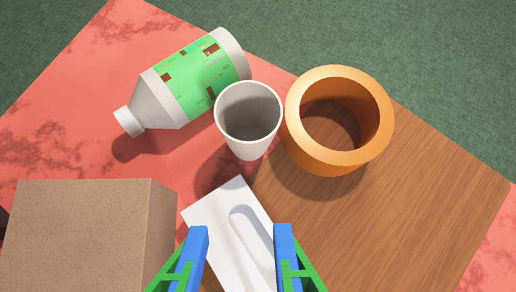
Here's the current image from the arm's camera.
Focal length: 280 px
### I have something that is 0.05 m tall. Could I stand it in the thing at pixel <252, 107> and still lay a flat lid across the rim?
Yes.

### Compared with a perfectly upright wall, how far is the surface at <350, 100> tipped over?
Approx. 0°.

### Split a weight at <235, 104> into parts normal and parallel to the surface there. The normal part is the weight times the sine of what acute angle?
Approx. 5°.

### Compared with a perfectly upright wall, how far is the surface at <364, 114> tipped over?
Approx. 0°.

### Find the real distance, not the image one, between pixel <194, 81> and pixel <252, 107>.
Approx. 0.06 m.

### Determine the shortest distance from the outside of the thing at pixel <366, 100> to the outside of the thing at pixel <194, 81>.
Approx. 0.04 m.

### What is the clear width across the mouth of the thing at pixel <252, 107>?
Approx. 0.05 m.

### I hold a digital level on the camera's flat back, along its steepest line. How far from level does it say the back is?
Approx. 18°.

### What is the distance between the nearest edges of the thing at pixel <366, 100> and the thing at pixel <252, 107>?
Approx. 0.01 m.

